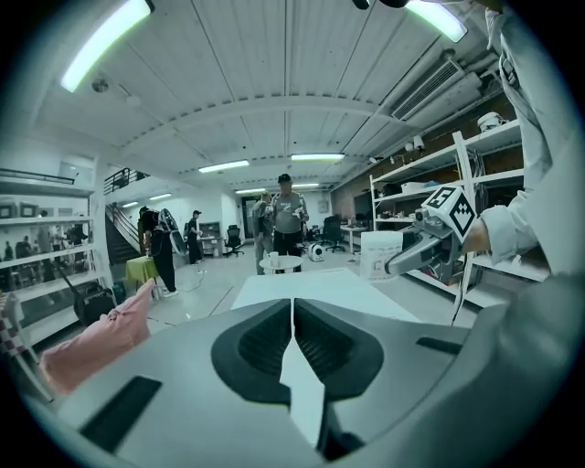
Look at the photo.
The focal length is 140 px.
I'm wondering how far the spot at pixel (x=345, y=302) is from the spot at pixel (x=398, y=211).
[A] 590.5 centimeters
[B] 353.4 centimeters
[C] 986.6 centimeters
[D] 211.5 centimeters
[B] 353.4 centimeters
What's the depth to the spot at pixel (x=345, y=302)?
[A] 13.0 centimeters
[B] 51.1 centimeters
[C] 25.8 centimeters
[B] 51.1 centimeters
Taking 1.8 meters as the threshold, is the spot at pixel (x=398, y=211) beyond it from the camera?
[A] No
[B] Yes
[B] Yes
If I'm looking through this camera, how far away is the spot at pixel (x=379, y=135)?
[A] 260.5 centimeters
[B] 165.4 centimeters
[A] 260.5 centimeters
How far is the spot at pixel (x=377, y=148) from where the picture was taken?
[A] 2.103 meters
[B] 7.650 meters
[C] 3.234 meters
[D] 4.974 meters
[C] 3.234 meters
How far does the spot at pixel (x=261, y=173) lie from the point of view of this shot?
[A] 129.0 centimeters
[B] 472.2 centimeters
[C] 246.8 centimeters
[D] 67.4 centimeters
[B] 472.2 centimeters
